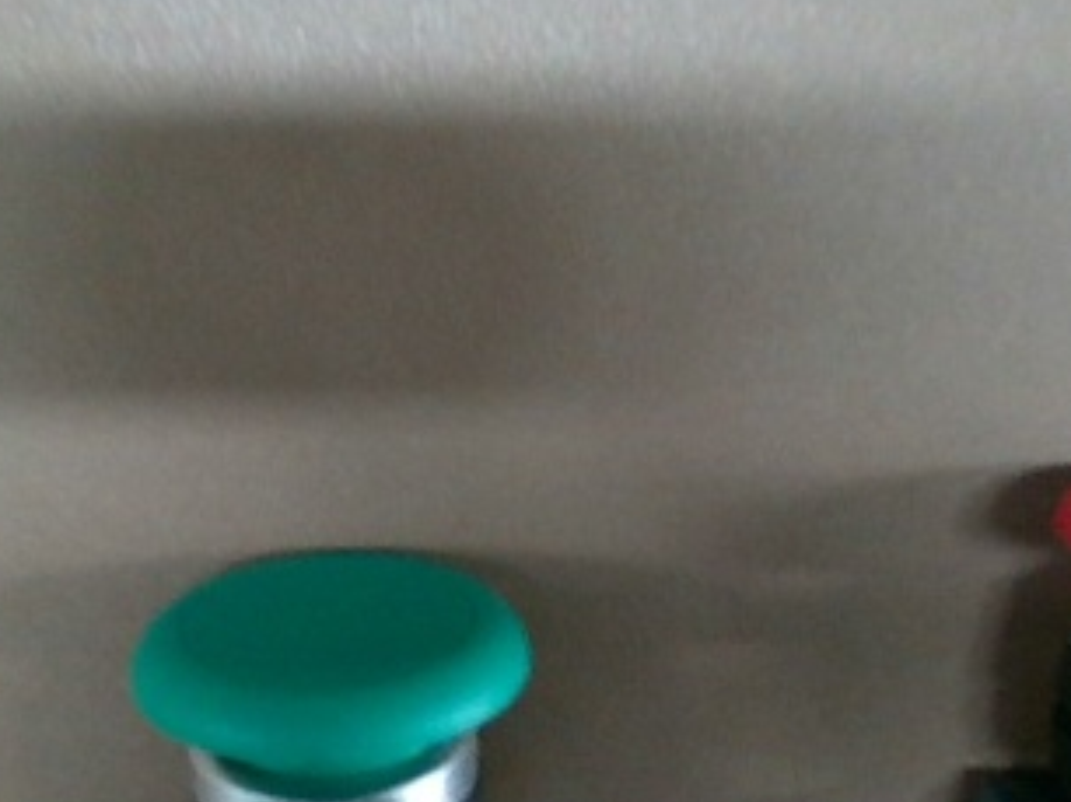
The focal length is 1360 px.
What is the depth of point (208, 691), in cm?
12.7
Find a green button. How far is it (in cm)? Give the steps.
Location: (323, 674)
Edges: (134, 674), (526, 674)
Size in pixels = 526 - 134 = 392 px
Actual size ≈ 3.8 cm
Distance from the camera = focal length × actual size / size in pixels = 1360 × 3.8 / 392 = 13.2 cm
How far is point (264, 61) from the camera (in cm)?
13.5
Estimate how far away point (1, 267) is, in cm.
14.0
